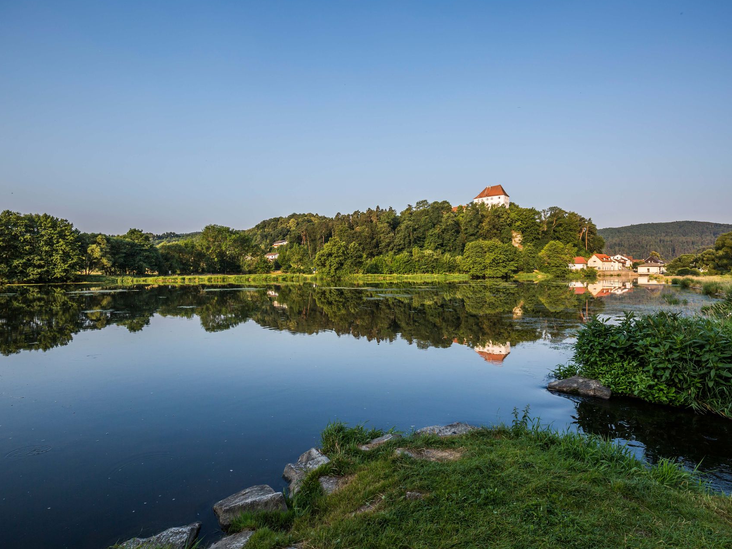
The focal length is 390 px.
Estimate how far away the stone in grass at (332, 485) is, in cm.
493.0
